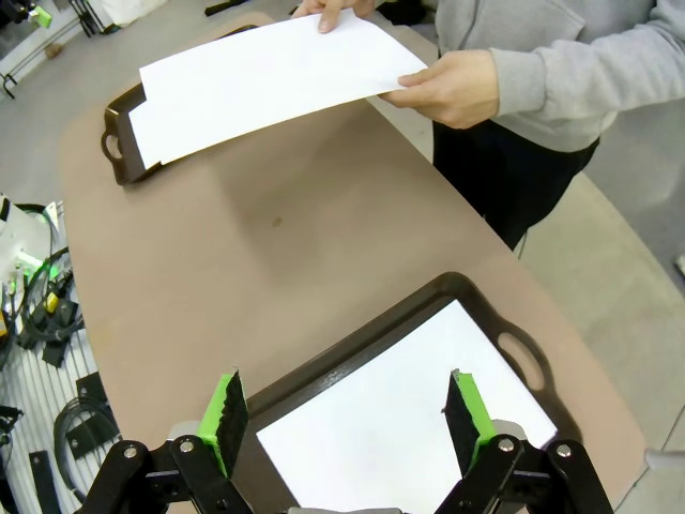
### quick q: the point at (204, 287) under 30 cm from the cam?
No.

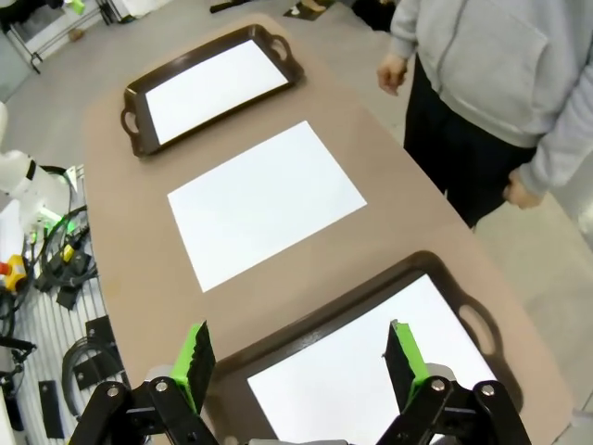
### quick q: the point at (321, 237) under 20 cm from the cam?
No.

